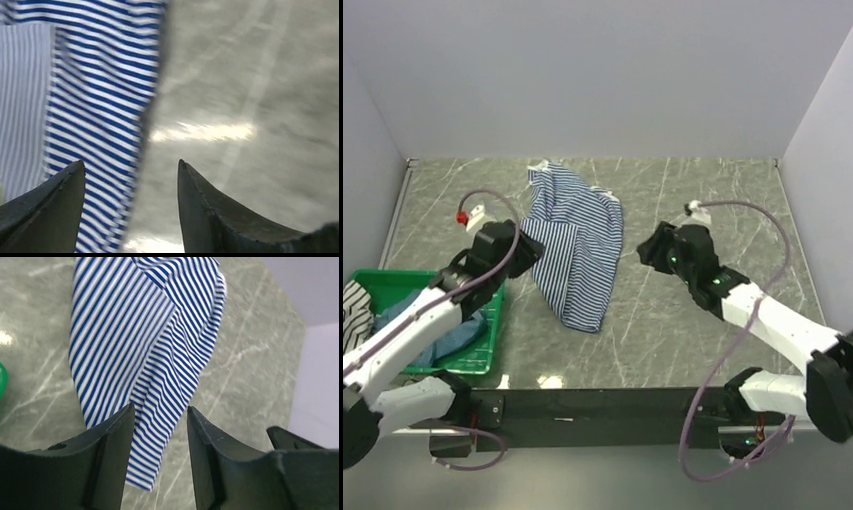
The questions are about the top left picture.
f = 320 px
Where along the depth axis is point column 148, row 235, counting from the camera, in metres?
0.289 m
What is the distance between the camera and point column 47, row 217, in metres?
0.089 m
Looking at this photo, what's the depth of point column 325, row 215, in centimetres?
23.2 cm
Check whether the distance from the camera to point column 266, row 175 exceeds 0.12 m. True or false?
True
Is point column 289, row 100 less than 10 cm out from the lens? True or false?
False
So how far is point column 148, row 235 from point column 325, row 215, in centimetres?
14.5 cm
